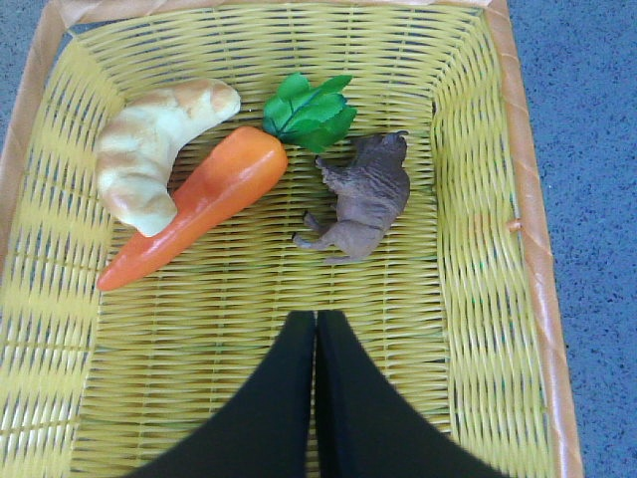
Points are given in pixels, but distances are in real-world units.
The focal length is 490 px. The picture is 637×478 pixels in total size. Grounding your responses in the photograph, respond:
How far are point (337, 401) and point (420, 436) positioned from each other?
15 millimetres

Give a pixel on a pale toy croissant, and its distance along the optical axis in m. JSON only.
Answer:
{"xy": [150, 148], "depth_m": 0.289}

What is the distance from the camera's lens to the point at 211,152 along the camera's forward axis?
0.304 metres

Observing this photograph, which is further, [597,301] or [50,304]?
[597,301]

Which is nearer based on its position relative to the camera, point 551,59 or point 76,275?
point 76,275

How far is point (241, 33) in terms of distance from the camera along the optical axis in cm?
31.7

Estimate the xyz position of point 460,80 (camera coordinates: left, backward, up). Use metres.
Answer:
(-0.093, -0.315, 0.094)

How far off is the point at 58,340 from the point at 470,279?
23.7 cm

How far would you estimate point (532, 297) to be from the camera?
0.246 meters

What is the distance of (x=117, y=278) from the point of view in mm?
300

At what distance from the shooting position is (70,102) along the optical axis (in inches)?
11.99

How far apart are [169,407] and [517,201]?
0.751 feet

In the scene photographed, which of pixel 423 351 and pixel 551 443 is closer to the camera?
pixel 551 443

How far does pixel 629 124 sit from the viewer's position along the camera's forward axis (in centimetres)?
34.3

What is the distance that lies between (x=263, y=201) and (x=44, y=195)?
127 millimetres

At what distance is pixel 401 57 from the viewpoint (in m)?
0.328

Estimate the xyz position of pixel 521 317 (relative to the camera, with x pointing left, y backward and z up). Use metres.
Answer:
(-0.104, -0.250, -0.045)

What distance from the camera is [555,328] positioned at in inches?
9.43
